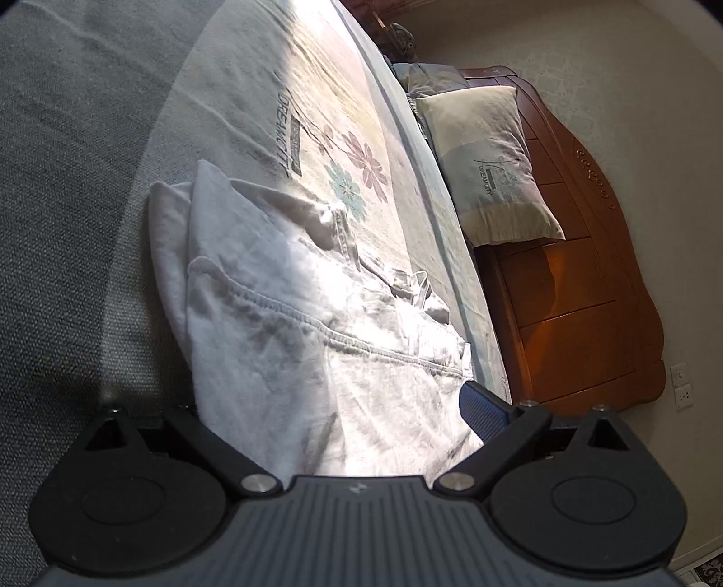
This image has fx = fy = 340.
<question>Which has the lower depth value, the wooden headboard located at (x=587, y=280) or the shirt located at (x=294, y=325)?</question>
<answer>the shirt</answer>
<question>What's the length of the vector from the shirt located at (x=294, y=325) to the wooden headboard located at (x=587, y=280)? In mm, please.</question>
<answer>1178 mm</answer>
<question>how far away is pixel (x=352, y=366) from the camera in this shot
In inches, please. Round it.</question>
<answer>9 in</answer>
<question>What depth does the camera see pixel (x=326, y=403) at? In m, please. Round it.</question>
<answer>0.17 m</answer>
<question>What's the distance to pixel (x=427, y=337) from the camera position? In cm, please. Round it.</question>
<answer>36 cm</answer>
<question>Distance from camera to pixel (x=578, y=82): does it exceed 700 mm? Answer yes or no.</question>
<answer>yes</answer>
